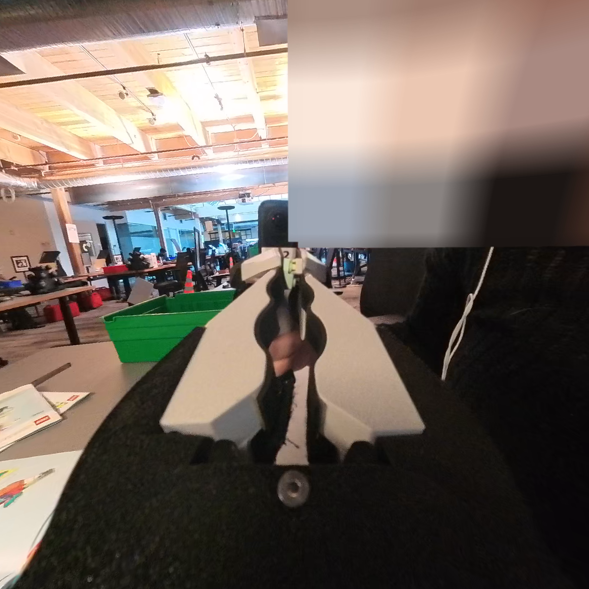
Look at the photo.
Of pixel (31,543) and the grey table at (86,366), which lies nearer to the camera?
pixel (31,543)
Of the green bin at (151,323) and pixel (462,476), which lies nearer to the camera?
pixel (462,476)
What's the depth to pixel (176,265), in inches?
~185.1 inches
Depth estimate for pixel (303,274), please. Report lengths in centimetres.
~12.9 centimetres
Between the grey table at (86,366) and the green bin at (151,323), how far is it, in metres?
~0.187 metres
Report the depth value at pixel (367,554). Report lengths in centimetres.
~4.1 centimetres
